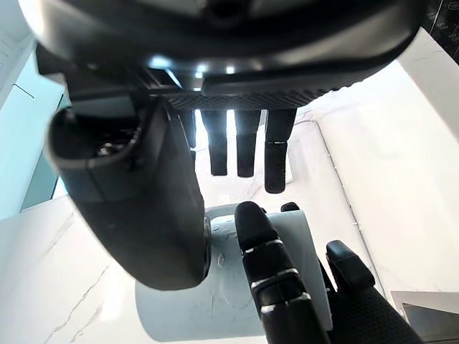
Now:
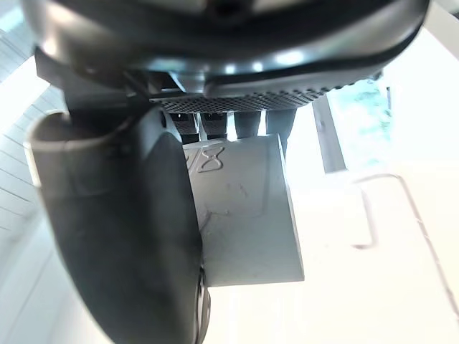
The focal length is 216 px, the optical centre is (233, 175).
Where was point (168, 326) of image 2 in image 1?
on the gripper
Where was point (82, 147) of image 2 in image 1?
moved
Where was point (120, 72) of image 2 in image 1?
on the gripper
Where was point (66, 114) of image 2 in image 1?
on the gripper
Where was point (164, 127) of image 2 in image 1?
on the gripper
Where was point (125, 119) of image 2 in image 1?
on the gripper
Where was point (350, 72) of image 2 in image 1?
on the gripper
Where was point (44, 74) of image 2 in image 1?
on the gripper
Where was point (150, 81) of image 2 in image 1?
on the gripper
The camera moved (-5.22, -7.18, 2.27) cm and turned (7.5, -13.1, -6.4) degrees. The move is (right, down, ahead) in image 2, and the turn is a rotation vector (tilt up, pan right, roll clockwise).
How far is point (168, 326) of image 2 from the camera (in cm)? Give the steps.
In image 1: it moves with the camera, so can't triangulate
Estimated depth ≈ 6.3 cm
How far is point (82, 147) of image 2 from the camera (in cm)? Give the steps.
In image 1: it moved, so can't triangulate
Estimated depth ≈ 4.5 cm
